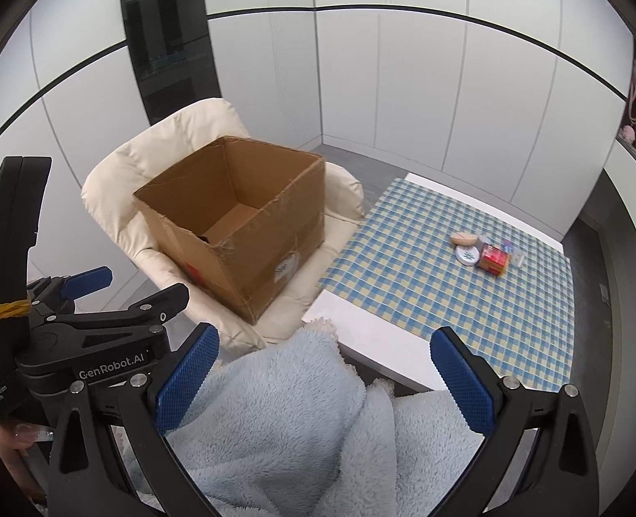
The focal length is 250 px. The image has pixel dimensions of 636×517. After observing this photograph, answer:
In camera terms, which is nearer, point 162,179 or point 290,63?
point 162,179

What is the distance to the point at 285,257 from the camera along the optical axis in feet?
1.513

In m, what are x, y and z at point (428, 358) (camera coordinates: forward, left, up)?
(0.371, -0.181, -0.166)

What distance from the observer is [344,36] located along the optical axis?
3.439 ft

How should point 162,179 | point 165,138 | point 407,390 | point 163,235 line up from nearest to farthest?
1. point 407,390
2. point 163,235
3. point 162,179
4. point 165,138

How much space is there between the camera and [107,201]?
16.41 inches

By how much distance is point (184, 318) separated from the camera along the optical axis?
93.8 centimetres

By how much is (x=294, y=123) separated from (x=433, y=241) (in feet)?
4.208

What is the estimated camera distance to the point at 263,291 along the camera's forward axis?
0.451m

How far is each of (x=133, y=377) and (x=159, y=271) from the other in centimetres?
43.6

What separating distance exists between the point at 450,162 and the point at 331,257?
113.4 centimetres

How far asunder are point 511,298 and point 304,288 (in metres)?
0.449

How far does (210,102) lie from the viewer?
595 millimetres

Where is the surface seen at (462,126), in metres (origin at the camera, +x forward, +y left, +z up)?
(1.060, -0.765, 0.697)

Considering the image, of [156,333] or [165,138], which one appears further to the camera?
[165,138]

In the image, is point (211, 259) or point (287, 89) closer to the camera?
point (211, 259)

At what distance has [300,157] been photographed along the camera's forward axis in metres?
0.477

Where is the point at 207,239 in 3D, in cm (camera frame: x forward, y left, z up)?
(61.0, 28.3, 4.8)

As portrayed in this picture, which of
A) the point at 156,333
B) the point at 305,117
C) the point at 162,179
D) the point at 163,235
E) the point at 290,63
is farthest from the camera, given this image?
the point at 305,117

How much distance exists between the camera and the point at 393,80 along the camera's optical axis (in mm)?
1111

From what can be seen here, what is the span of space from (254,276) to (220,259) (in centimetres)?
8.7

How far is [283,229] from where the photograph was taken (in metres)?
0.416

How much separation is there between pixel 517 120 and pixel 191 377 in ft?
4.771
